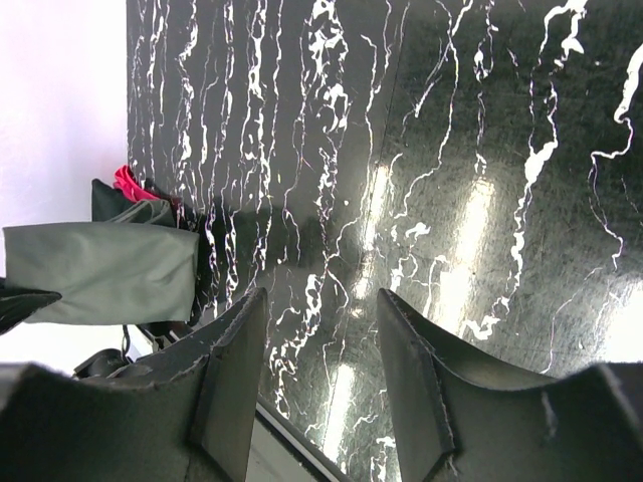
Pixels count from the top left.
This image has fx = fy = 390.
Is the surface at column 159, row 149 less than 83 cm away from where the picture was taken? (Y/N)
Y.

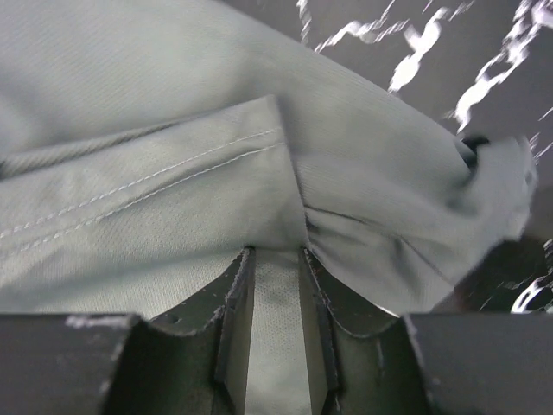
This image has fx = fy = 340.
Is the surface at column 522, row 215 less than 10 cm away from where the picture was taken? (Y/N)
N.

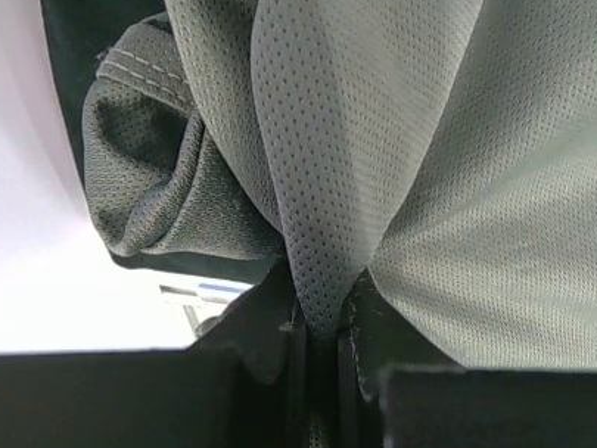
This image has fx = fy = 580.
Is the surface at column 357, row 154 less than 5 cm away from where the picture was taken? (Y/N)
N.

